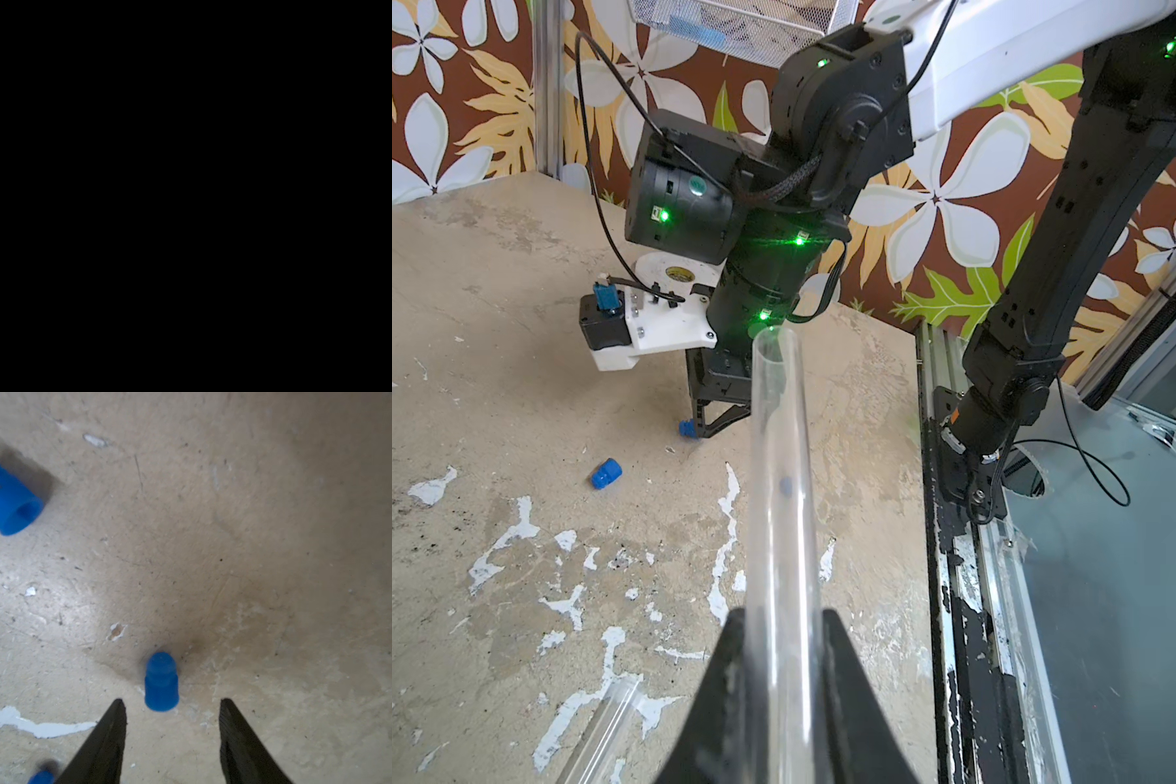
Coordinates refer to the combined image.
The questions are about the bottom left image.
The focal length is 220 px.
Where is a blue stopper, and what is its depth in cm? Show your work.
Position in the image: (162, 681)
Opposite edges: (145, 681), (178, 681)
Size in pixels = 178 - 145 = 33 px
Physical size ≈ 1.5 cm
Distance from the camera = focal length × physical size / size in pixels = 220 × 1.5 / 33 = 10.0 cm
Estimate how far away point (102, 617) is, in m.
0.097
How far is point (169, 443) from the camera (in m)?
0.078
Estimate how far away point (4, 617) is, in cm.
9.2
